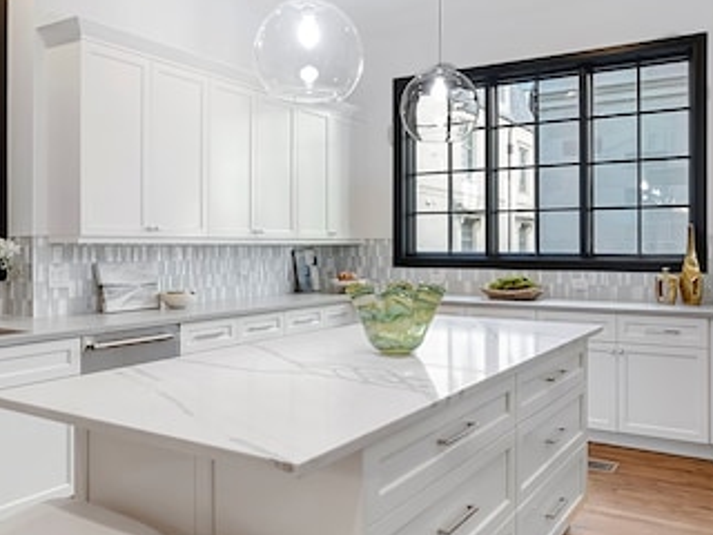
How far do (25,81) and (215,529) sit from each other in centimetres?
289

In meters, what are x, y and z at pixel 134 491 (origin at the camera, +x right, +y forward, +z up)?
(-0.59, 1.95, -0.60)

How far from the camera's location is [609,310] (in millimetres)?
4271

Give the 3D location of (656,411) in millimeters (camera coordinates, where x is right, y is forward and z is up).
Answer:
(1794, 4152, -854)

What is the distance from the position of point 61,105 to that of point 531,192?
325 cm

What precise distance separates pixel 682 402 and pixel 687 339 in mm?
367

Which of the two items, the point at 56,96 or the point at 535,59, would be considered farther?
the point at 535,59

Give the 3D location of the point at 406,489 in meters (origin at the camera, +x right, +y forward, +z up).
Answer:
(0.12, 1.66, -0.51)

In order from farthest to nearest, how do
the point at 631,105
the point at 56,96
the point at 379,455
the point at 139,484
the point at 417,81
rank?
the point at 631,105 → the point at 56,96 → the point at 417,81 → the point at 139,484 → the point at 379,455

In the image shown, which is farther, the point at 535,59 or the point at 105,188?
the point at 535,59

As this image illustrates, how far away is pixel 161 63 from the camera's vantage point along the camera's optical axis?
4.05m

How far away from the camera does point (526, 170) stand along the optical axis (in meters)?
5.24

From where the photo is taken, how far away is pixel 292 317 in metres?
4.72

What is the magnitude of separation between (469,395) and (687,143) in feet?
11.3

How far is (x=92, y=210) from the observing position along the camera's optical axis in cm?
371

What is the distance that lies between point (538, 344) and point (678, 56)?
2917mm

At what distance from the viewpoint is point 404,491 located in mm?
1652

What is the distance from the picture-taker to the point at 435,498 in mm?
1791

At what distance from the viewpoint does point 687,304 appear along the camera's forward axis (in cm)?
433

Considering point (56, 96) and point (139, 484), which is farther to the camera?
point (56, 96)

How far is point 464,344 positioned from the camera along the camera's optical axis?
8.70ft

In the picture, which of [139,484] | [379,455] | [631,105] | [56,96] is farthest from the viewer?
[631,105]

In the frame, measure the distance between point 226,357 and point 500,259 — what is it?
10.7 feet
